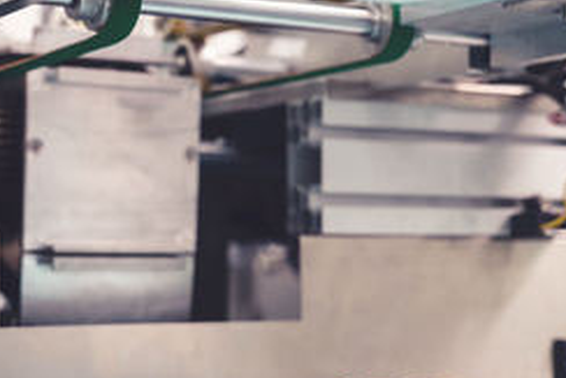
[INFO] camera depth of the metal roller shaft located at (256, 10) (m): 0.77
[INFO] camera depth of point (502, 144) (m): 0.91
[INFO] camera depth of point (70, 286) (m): 0.81
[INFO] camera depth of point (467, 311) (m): 0.89
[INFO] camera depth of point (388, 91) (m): 0.88
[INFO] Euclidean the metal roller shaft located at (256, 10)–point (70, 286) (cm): 15
